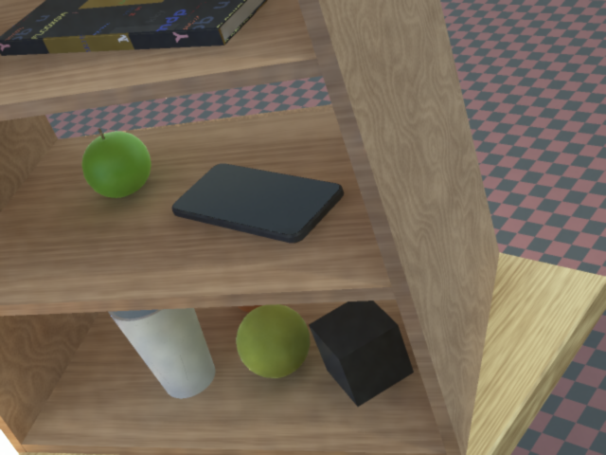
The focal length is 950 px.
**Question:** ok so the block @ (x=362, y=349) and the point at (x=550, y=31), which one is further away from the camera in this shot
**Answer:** The point at (x=550, y=31), it's more distant.

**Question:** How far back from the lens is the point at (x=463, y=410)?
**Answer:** Estimated at 29.8 inches.

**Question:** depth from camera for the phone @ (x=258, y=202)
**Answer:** Close to 30.1 inches.

